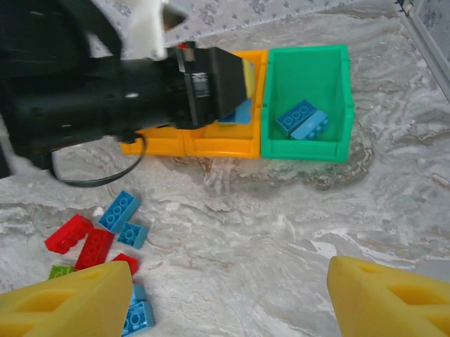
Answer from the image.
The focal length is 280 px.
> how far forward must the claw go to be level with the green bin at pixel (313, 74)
I'd say 41.5 cm.
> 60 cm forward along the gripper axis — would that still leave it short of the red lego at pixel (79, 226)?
No
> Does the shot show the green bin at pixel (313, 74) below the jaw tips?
No.
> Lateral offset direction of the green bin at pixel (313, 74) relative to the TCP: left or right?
I'd say right.
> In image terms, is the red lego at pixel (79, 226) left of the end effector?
Yes
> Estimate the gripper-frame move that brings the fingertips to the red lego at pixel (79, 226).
You'd move 22.9 cm to the left, 19.1 cm down and 27.8 cm forward.
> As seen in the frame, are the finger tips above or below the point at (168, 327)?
In the frame, the finger tips are above the point at (168, 327).
